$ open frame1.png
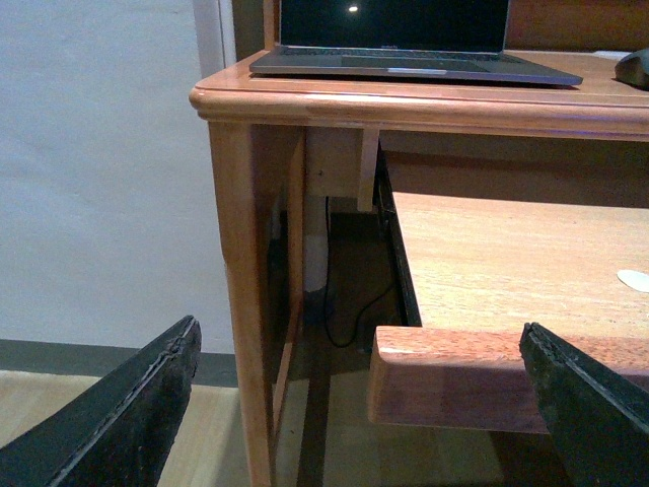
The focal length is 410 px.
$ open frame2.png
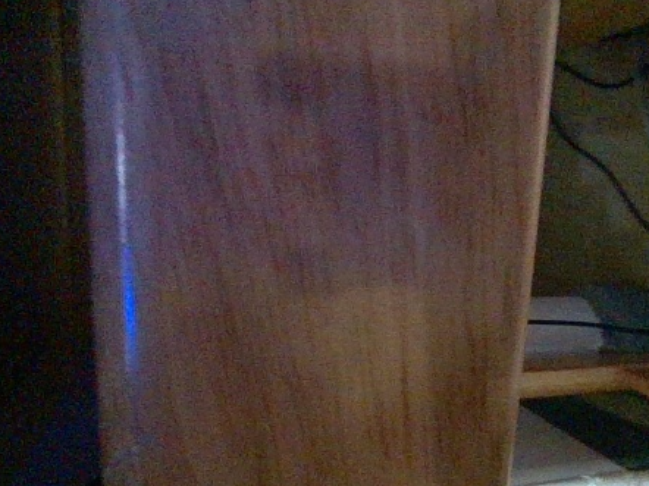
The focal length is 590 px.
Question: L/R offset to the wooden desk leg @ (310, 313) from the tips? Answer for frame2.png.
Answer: left by 17 mm

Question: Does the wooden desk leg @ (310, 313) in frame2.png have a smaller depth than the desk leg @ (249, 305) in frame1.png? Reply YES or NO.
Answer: YES

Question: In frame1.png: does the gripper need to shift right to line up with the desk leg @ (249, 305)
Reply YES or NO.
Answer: NO

